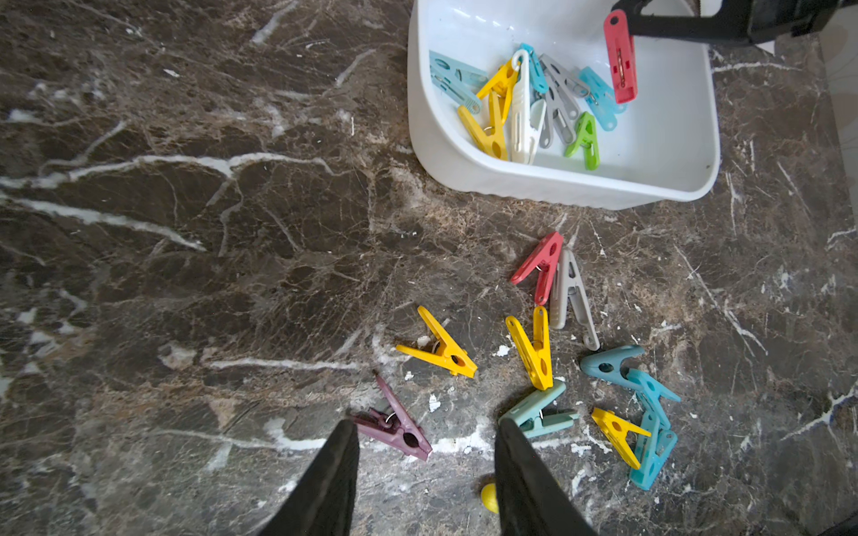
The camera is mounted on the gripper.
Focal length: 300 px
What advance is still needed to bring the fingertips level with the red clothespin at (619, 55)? Approximately 0.188 m.
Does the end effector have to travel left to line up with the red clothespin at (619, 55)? No.
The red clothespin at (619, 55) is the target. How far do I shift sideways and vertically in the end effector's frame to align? 0.137 m to the right / 0.118 m up.
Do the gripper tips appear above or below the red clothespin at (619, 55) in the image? Below.
